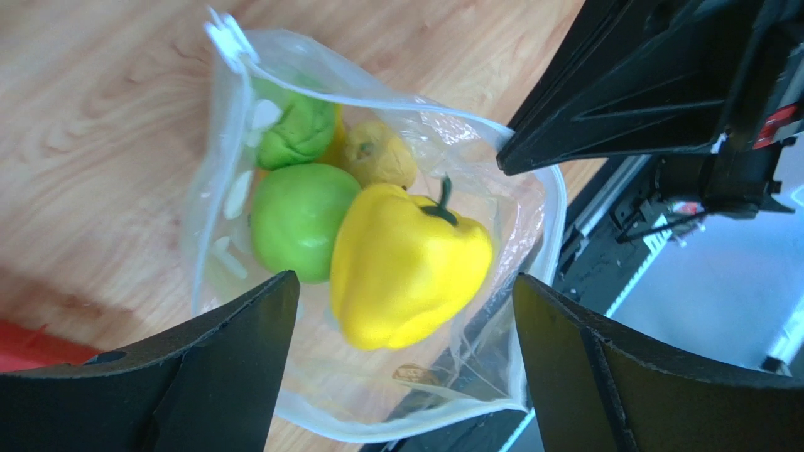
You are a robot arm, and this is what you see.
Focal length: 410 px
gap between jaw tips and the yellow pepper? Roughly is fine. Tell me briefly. 3 centimetres in a straight line.
